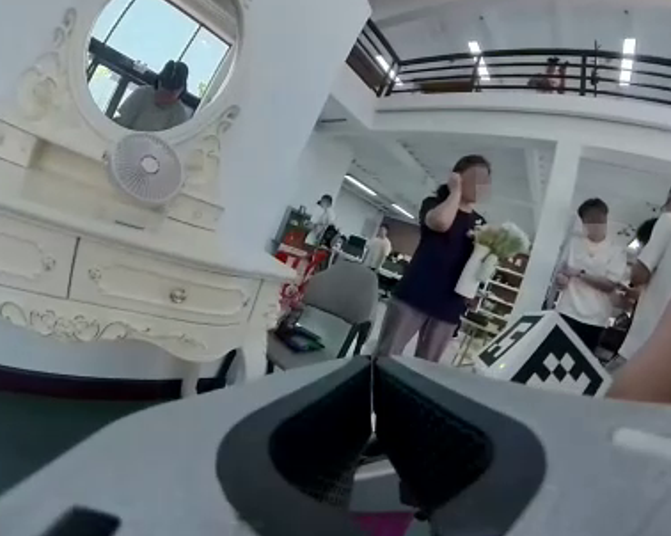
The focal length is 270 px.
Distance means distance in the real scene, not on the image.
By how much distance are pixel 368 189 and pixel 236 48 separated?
14.606 ft

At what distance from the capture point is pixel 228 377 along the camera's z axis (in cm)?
124.3

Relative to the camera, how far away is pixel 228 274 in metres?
0.583

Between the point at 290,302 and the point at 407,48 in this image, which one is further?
the point at 407,48

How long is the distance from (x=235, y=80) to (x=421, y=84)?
10.767 ft

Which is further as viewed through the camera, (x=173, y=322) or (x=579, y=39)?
(x=579, y=39)

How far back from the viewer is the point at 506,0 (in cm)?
219.5

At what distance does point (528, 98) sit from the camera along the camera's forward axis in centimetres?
184.4

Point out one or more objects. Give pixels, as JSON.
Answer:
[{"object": "oval mirror", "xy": [158, 48]}]

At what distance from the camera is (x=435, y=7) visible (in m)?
2.891

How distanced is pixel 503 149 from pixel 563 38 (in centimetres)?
232.4

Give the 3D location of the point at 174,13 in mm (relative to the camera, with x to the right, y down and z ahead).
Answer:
(-543, -765, 568)

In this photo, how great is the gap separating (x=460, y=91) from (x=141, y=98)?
3.320m

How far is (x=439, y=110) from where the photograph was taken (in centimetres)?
254.3

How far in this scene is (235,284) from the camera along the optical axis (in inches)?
23.82

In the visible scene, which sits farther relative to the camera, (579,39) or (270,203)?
(579,39)

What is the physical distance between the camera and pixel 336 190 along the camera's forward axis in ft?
15.985

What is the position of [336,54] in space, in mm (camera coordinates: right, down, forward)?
(-22, -958, 989)
